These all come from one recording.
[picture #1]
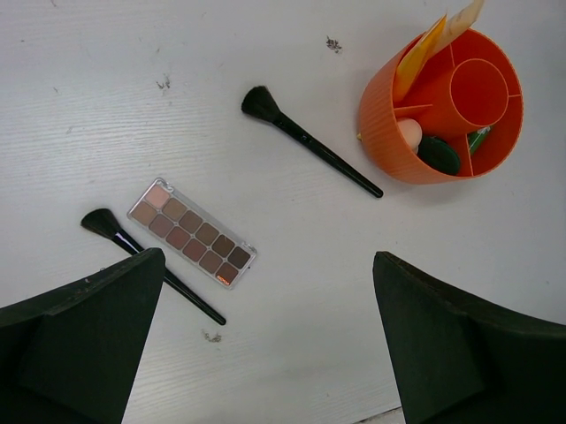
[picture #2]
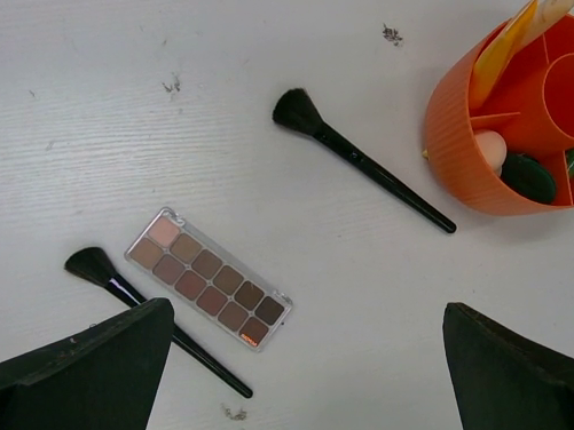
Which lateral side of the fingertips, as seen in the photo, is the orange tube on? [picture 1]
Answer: right
